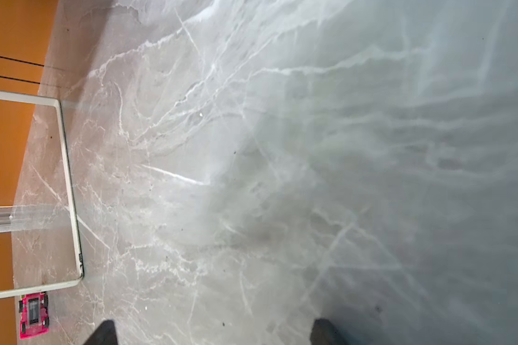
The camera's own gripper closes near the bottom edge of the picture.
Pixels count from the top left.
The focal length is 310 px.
- fingers to the pink car at pixel <34, 314> forward along the approach axis (millimetres): 198
- gripper lateral delta to the pink car at pixel <34, 314> (millimetres; positive means left): 213
